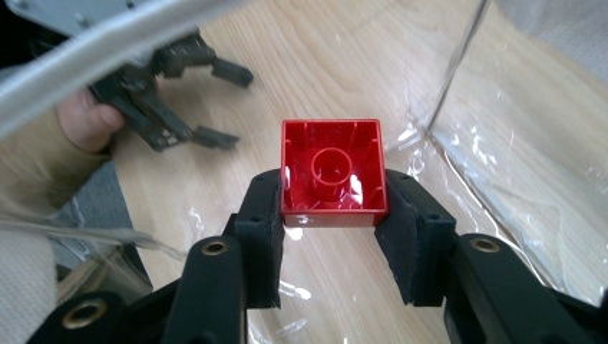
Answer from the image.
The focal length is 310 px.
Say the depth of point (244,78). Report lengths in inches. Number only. 12.1
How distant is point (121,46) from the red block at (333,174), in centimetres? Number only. 7.4
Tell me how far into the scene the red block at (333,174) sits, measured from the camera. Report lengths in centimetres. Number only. 10.6
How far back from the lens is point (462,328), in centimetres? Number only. 6.4
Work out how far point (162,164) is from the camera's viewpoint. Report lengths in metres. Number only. 0.315
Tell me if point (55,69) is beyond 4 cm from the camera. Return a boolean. True
